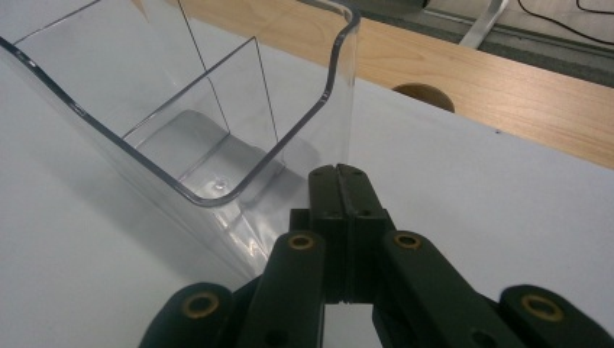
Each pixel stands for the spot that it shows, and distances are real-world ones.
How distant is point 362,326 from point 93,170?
0.561 feet

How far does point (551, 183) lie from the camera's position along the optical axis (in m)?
0.16

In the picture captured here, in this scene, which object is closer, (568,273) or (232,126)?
(568,273)

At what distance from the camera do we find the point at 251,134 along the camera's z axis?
7.70 inches

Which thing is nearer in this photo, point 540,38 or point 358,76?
point 358,76

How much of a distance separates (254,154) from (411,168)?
0.296 feet

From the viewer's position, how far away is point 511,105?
21.8 cm

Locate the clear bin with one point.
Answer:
[217,137]

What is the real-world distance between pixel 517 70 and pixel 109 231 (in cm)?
29.3

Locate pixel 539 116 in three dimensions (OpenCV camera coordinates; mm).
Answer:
(157, -38, 210)

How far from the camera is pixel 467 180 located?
16.5cm

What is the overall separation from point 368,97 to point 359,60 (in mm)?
70

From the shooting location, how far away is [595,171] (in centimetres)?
16.2

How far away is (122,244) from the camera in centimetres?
15.6

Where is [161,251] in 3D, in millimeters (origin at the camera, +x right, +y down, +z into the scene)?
(-71, 38, 153)

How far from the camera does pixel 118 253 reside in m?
0.15

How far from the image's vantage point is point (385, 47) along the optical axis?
0.865ft

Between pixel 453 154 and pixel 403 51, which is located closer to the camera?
pixel 453 154
